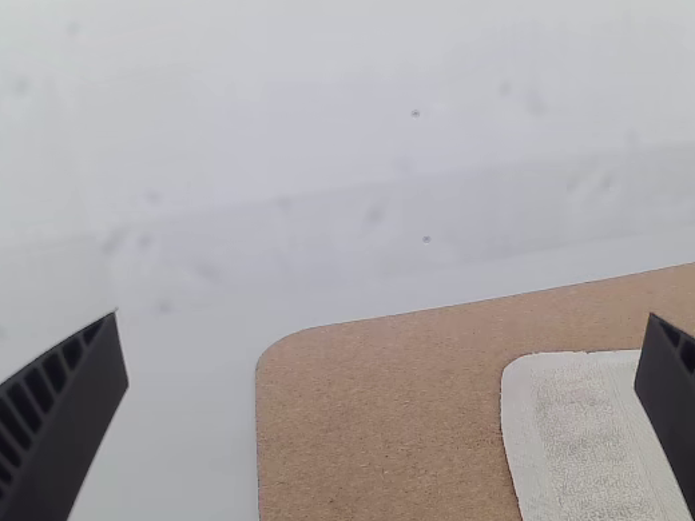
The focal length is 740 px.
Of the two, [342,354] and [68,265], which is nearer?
[342,354]

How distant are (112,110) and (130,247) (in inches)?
6.40

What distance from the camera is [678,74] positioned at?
29.59 inches

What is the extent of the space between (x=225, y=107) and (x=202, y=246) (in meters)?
0.163

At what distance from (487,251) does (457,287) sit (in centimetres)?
37.6

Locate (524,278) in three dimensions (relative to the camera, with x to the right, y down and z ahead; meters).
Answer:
(0.118, 0.012, 0.483)

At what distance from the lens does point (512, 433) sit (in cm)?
36.7

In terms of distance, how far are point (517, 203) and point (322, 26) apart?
11.90 inches

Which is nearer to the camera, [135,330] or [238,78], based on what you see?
[135,330]

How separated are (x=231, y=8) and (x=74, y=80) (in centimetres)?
17.8

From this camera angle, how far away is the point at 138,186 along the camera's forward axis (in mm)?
752

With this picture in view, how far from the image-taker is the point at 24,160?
0.717 metres

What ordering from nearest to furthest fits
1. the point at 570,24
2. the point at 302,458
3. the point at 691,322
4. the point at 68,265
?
the point at 302,458, the point at 691,322, the point at 570,24, the point at 68,265

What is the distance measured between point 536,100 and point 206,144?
1.152 feet

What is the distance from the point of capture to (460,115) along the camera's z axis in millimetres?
756

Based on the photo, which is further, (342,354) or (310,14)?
(310,14)

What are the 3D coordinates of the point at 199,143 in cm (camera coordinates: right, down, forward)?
(-15.3, -12.0, 73.8)

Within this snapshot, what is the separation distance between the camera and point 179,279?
2.684 ft

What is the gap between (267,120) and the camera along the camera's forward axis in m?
0.735

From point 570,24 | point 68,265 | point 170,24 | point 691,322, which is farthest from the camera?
point 68,265

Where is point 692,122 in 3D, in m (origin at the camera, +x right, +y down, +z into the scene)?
(0.411, -0.167, 0.786)

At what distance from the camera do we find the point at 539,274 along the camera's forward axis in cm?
48.4

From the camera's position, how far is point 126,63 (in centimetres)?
68.1
